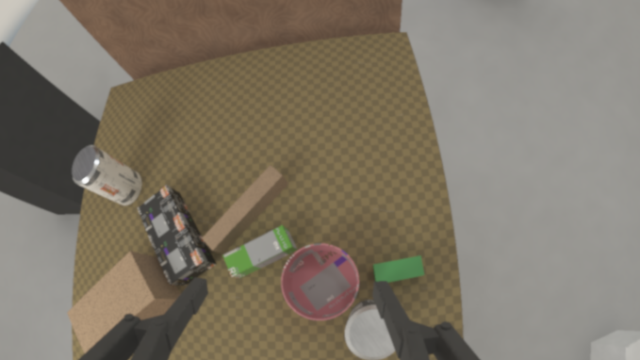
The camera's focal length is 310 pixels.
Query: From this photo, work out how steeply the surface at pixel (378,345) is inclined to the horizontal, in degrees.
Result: 0°
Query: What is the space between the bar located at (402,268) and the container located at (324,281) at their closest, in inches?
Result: 0.8 inches
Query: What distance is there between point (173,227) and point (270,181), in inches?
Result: 6.2 inches
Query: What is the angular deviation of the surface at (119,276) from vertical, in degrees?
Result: 90°
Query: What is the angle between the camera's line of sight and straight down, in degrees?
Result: 21°
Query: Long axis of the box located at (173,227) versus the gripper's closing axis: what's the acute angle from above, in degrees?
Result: 55°
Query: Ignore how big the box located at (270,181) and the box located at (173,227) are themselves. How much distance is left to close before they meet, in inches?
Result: 0.4 inches
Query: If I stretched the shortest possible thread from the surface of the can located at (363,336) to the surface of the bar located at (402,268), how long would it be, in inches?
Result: 0.8 inches
